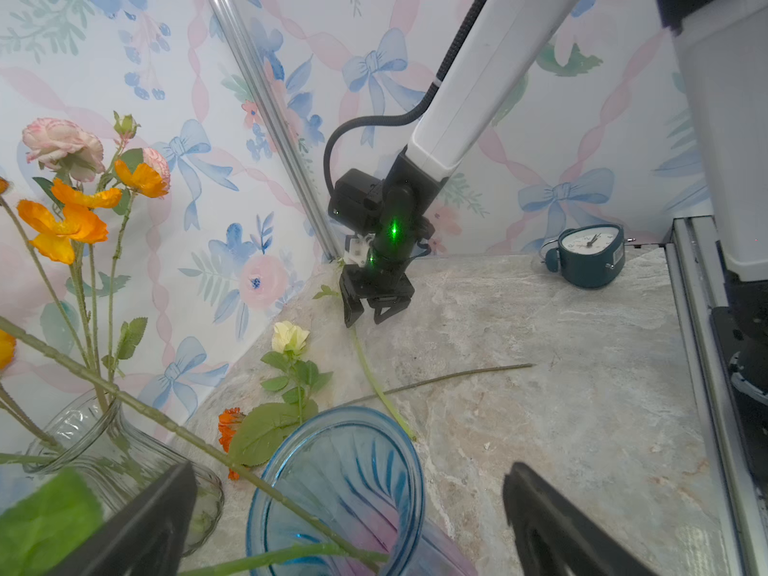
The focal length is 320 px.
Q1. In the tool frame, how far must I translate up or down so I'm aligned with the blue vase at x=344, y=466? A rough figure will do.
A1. 10cm down

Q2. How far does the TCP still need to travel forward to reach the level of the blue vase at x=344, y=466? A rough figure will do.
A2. 8cm

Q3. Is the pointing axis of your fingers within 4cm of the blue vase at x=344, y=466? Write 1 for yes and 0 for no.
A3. 0

